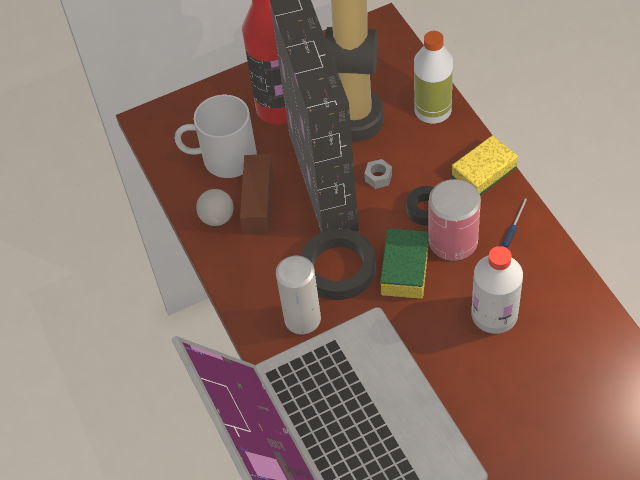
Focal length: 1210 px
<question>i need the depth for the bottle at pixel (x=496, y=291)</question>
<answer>About 5.4 feet.</answer>
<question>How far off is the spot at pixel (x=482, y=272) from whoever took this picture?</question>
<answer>5.4 feet.</answer>
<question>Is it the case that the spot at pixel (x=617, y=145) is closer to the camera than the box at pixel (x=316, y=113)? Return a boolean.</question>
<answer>False</answer>
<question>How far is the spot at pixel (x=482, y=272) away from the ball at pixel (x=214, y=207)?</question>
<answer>My estimate is 1.4 feet.</answer>
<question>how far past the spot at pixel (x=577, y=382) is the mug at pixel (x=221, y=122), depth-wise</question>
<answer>Roughly 0.9 feet farther from the camera.</answer>
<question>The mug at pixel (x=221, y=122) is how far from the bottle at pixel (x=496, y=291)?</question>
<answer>I get 1.8 feet.</answer>
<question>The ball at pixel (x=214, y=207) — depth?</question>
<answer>Roughly 6.0 feet.</answer>
